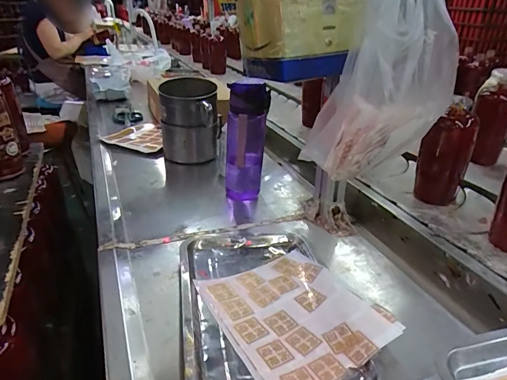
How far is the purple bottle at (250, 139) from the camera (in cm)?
71.0
